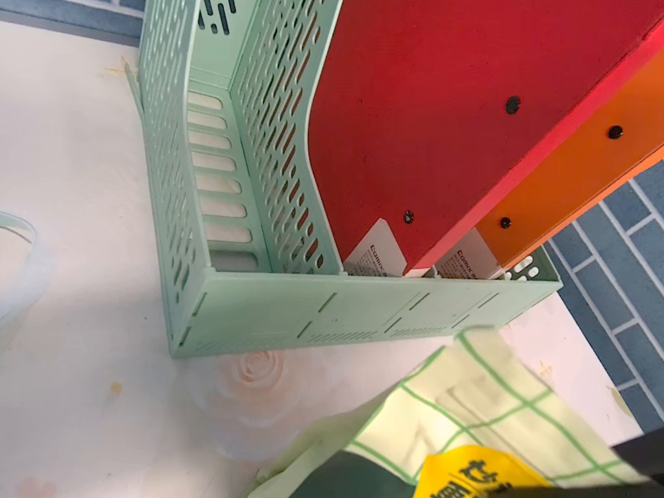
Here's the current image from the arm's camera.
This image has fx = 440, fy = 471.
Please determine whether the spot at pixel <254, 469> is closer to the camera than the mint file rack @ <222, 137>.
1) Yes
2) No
1

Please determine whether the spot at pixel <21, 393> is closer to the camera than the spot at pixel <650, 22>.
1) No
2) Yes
1

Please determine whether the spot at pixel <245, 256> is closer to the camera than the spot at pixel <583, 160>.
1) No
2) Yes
1

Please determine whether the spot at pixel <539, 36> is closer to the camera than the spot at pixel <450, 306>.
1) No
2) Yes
2

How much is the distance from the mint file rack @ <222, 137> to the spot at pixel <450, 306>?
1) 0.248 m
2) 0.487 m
1

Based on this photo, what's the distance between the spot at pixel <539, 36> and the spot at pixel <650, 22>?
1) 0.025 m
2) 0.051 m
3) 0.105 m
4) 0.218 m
2

